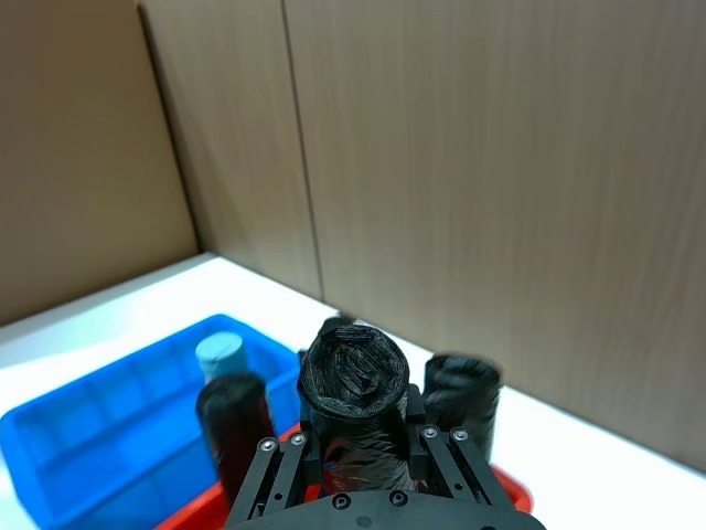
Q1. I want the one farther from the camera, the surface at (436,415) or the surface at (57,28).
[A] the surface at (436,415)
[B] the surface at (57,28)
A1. B

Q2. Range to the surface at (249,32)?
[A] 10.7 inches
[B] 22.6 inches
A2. B

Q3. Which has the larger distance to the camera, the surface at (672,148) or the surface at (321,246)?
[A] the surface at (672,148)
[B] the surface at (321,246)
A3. B

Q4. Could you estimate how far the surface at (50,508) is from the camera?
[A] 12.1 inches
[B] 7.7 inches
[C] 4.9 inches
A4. A

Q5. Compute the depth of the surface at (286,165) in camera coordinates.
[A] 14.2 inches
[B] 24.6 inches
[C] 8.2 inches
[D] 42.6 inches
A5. B

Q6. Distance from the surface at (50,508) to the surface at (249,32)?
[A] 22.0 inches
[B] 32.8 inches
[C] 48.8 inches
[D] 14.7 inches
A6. A

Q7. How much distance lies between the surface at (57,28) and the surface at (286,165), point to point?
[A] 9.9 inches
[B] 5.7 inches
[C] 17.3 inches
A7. C

